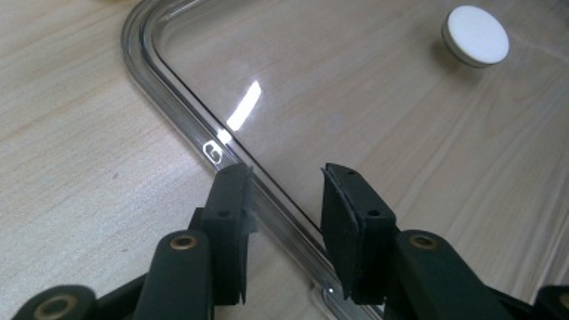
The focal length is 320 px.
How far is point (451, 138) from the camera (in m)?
0.158
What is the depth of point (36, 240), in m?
0.095
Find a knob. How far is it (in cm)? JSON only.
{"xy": [476, 36], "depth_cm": 16.8}
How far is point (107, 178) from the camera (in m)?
0.107
